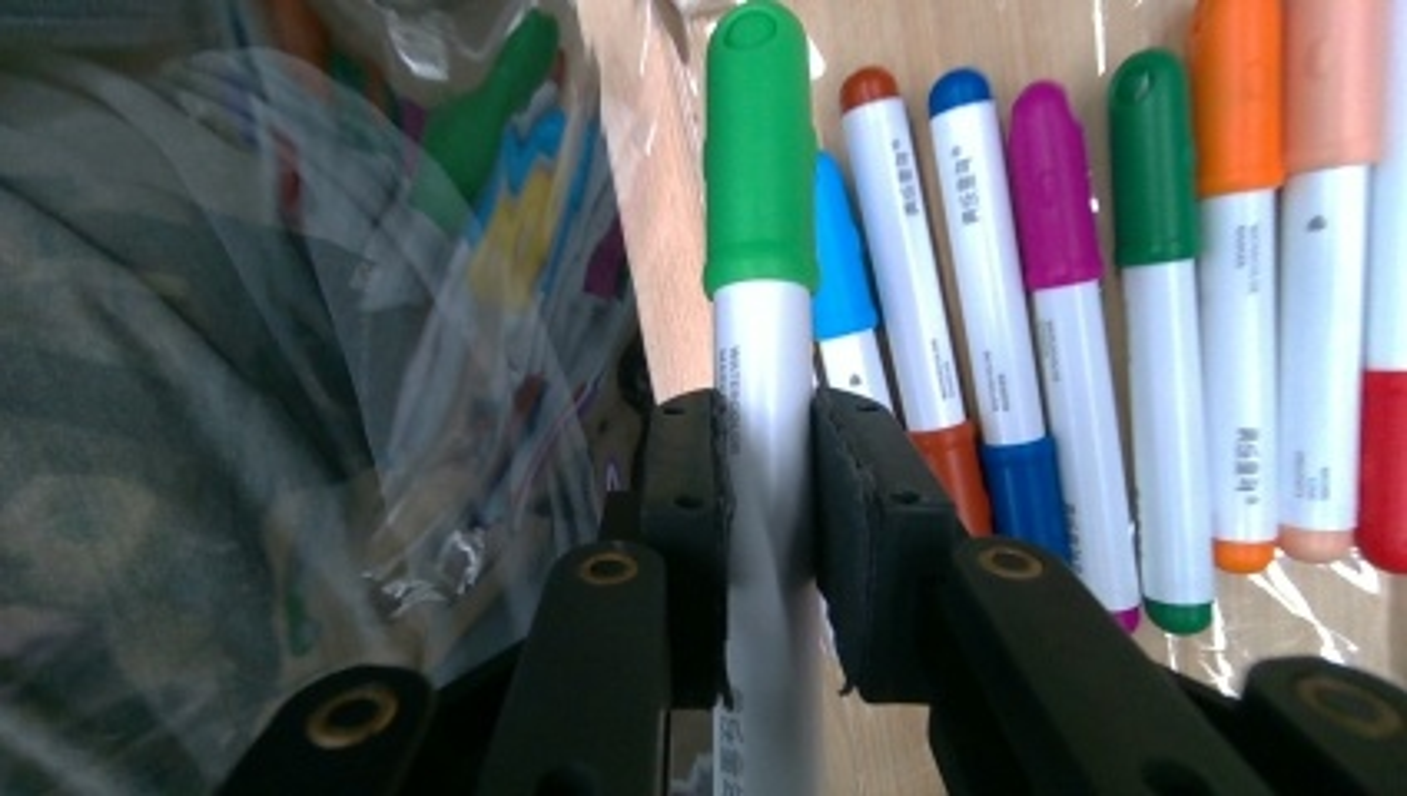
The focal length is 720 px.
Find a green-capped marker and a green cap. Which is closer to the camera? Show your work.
Green-capped marker: pixel (1149, 117), depth ≈ 15.7 cm
Green cap: pixel (758, 144), depth ≈ 10.8 cm
Comparison: 10.8 < 15.7
Closer: green cap
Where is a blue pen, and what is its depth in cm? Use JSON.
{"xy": [841, 306], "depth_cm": 17.7}
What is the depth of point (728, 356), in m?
0.102
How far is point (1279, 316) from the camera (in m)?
0.161
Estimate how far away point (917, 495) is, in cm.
7.5
